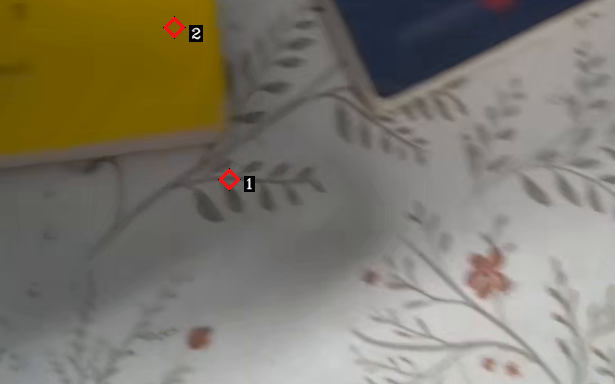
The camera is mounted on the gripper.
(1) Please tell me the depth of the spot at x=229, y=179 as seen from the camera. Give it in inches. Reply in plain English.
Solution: The camera is 6 inches from the spot at x=229, y=179.
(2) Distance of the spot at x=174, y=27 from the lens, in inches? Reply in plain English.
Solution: It's roughly 5 inches from the lens.
